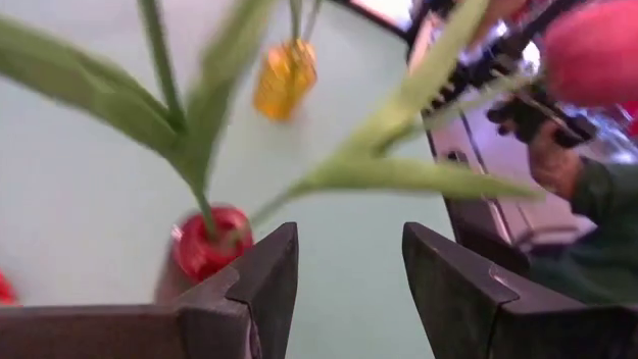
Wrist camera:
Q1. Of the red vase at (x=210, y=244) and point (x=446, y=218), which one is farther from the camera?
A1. Point (x=446, y=218).

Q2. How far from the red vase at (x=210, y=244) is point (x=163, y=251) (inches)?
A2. 5.2 inches.

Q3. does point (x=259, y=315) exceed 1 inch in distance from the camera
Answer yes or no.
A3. Yes.

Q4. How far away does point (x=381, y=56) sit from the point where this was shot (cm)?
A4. 74.5 centimeters.

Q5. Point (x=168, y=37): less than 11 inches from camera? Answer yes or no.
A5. No.

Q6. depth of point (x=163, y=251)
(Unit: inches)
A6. 11.7 inches.

